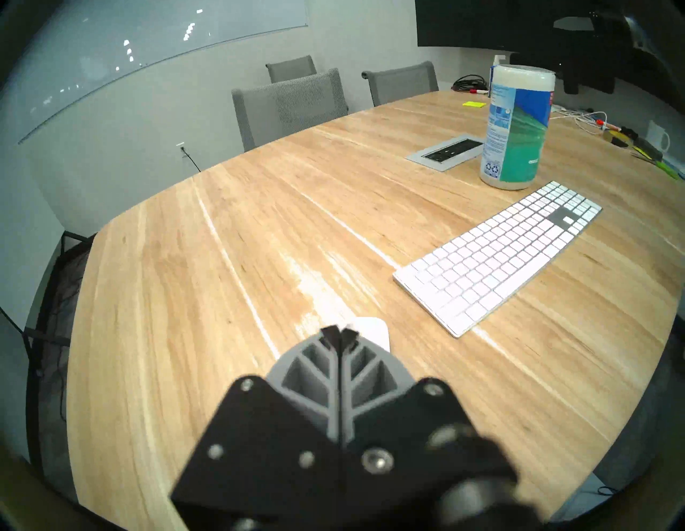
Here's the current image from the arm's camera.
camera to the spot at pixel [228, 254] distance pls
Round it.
44 centimetres

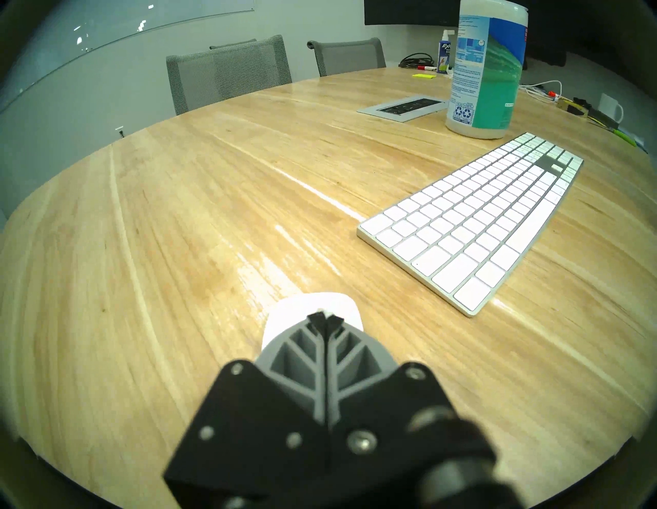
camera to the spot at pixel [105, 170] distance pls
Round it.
41 centimetres

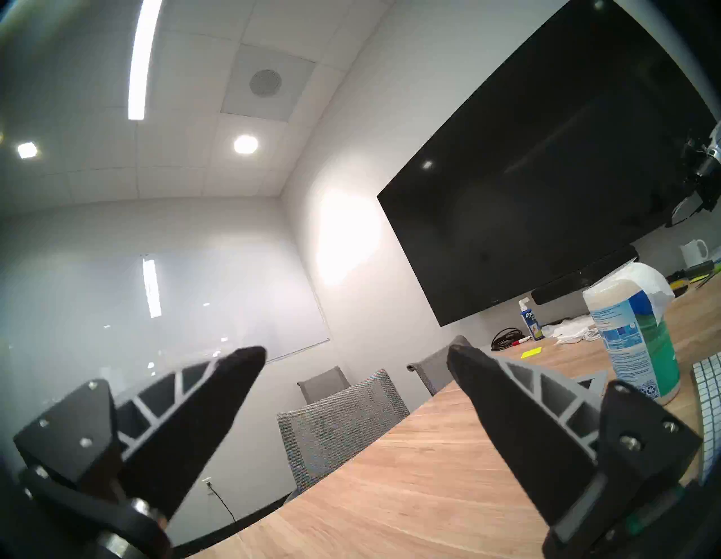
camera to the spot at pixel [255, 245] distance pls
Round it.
285 centimetres

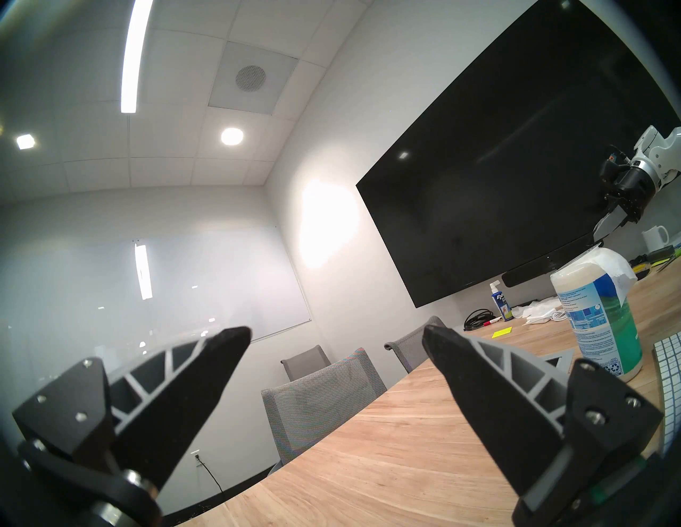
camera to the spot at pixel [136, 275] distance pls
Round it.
210 centimetres

